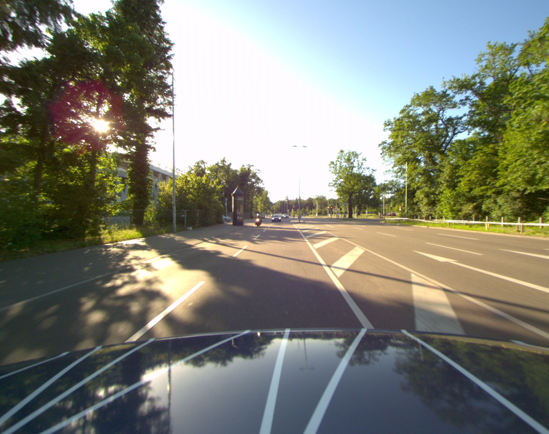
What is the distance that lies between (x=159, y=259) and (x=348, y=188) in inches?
1987

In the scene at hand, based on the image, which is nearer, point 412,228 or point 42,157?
point 42,157

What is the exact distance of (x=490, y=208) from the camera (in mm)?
21045

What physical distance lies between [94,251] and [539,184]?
104ft

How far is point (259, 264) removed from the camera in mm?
7606

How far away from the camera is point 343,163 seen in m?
56.0

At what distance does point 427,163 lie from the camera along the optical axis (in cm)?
3695

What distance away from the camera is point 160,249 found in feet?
39.4

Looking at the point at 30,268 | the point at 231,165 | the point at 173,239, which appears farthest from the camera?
the point at 231,165

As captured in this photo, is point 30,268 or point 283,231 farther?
point 283,231

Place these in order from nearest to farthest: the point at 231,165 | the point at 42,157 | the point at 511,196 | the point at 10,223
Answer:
the point at 10,223
the point at 42,157
the point at 511,196
the point at 231,165

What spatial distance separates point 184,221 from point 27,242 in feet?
47.9

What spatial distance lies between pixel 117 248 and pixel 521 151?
1169 inches

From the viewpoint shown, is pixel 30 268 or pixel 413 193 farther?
pixel 413 193

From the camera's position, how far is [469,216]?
23.4 meters

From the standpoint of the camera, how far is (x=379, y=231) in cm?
1741

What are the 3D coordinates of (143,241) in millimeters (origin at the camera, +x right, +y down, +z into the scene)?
(-8284, 1559, 14966)

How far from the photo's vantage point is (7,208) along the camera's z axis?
9.35 meters

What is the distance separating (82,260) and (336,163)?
53533 mm

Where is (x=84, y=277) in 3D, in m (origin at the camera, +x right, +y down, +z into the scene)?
(-5.53, 1.75, 6.99)

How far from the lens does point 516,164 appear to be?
56.4ft

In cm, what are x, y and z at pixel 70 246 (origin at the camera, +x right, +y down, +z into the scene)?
(-993, 143, 1173)

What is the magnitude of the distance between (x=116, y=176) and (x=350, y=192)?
159 feet
